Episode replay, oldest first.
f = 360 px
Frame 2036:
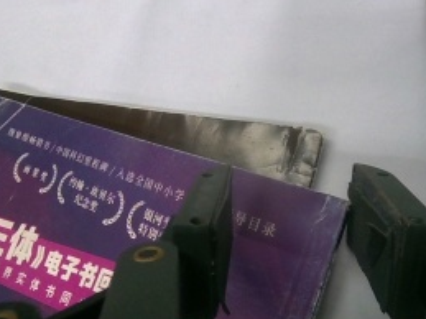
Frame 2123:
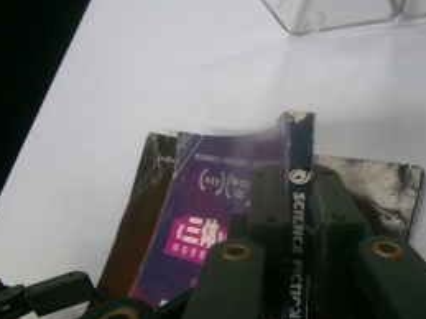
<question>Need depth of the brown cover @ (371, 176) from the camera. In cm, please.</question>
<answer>17.7 cm</answer>
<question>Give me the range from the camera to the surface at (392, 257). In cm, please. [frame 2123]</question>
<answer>6.5 cm</answer>
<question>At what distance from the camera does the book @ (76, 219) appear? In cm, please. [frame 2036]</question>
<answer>15.2 cm</answer>
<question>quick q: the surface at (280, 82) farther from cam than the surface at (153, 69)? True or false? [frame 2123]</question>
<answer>false</answer>
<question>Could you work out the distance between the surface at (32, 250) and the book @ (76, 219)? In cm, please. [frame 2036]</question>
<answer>2.7 cm</answer>
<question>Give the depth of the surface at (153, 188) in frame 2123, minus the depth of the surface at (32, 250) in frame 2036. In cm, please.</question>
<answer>12.2 cm</answer>
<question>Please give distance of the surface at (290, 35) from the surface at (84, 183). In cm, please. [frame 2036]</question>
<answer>10.3 cm</answer>
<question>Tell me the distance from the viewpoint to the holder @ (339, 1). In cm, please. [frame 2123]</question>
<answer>23.6 cm</answer>
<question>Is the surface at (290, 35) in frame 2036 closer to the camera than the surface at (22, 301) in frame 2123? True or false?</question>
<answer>true</answer>
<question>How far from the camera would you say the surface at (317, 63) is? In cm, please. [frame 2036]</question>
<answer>13.0 cm</answer>
